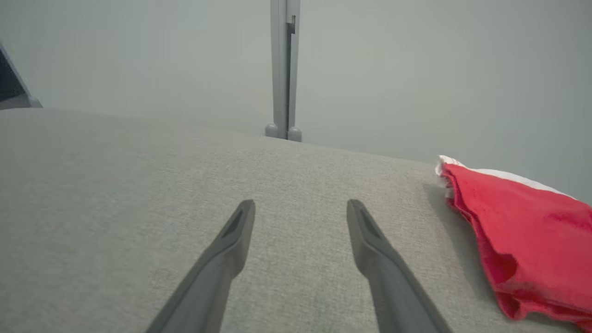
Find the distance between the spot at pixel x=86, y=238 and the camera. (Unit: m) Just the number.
0.167
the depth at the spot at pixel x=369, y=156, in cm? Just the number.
31.3
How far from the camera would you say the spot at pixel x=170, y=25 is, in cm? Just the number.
57.0
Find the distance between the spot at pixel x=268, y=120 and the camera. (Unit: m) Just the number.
0.674
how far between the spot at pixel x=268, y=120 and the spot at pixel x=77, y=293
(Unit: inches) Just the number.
23.6
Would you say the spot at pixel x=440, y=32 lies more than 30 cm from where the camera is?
yep
